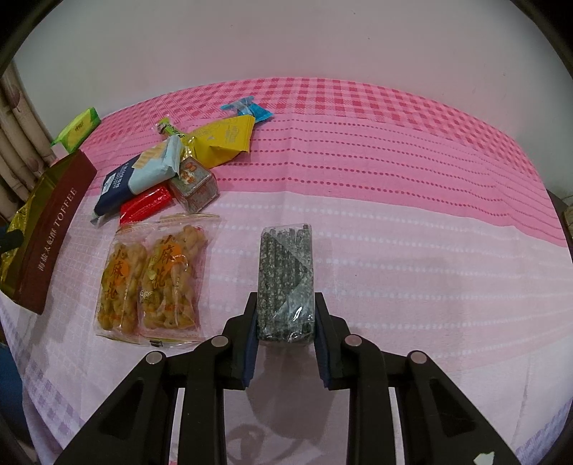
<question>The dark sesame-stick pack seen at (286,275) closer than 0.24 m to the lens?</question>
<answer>yep</answer>
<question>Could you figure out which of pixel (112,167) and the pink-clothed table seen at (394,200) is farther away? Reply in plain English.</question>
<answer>Depth comparison of pixel (112,167) and the pink-clothed table seen at (394,200): the farther is pixel (112,167).</answer>
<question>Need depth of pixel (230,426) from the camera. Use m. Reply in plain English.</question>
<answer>Pixel (230,426) sits 0.093 m from the camera.</answer>
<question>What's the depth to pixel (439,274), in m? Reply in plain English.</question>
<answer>Looking through the camera, pixel (439,274) is about 0.130 m away.</answer>
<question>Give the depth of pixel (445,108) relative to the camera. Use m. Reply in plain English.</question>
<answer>From the viewpoint of this photo, pixel (445,108) is 0.253 m away.</answer>
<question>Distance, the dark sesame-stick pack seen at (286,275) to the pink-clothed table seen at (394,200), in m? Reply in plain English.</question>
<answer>The estimated distance from the pink-clothed table seen at (394,200) to the dark sesame-stick pack seen at (286,275) is 0.117 m.</answer>
